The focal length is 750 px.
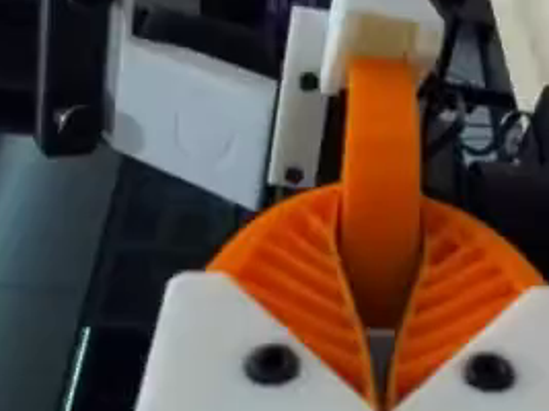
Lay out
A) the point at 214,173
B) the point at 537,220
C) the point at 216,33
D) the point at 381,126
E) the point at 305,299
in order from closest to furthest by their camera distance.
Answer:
the point at 305,299 → the point at 381,126 → the point at 214,173 → the point at 216,33 → the point at 537,220

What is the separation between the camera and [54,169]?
4.48 m

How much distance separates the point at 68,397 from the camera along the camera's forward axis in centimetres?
383.9

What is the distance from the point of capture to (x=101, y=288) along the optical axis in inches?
166.35

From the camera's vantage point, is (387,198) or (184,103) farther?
(184,103)

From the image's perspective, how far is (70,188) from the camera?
14.580ft

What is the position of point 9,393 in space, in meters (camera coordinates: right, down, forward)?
(-1.239, 0.885, 3.800)

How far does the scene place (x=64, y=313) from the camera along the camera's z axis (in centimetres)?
405.7

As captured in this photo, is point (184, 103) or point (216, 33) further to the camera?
point (216, 33)

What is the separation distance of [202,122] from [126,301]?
13.013 feet

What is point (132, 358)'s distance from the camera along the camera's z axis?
4013 mm

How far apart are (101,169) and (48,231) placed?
1.619 feet

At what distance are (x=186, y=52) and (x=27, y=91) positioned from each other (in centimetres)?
308.3

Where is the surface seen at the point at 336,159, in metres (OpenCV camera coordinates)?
(0.025, -0.019, 0.301)

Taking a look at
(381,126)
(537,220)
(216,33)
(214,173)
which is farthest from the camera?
(537,220)

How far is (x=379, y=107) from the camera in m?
0.16

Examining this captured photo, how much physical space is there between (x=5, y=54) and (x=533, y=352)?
3.50m

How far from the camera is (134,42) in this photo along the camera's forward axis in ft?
1.17

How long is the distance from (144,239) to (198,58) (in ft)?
13.49

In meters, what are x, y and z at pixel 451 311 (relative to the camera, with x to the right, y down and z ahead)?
(0.032, 0.019, 0.133)

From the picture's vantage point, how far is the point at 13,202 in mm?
4311

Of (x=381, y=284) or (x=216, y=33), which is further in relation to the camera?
(x=216, y=33)

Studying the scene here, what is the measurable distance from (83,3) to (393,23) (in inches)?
6.82
